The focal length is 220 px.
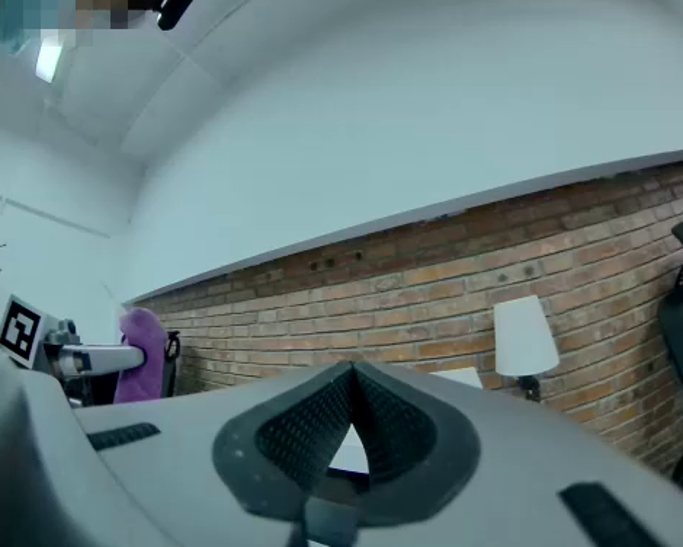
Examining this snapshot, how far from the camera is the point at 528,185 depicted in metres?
0.477

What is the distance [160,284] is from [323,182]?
131.4 centimetres

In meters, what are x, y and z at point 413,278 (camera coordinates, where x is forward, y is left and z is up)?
(0.696, -0.235, -0.018)

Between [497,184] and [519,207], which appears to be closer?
[497,184]

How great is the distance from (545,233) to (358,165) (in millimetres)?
654

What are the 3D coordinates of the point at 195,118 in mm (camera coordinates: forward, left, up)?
(1568, 1398, 1424)

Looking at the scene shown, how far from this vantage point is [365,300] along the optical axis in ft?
2.493

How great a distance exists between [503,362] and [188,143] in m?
2.457

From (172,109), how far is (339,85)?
177.6cm

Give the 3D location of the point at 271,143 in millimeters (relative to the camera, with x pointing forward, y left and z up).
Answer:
(935, 348, 624)

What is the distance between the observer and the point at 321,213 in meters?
0.725

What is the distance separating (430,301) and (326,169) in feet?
1.927

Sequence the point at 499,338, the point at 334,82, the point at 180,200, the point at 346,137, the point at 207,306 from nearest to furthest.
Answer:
the point at 499,338, the point at 346,137, the point at 334,82, the point at 207,306, the point at 180,200

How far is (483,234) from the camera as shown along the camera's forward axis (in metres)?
0.612

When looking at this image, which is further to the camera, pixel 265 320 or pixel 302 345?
pixel 265 320

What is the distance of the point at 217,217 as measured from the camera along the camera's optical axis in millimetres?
1023

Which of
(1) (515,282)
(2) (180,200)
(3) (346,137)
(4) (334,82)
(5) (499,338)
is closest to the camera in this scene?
(5) (499,338)

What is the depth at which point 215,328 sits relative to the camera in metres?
1.110

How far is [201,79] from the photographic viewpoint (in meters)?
1.226

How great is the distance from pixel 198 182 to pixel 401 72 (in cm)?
132.5

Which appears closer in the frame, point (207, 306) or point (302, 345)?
point (302, 345)

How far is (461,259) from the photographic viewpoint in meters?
0.636

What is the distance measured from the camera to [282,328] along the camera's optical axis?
902 millimetres
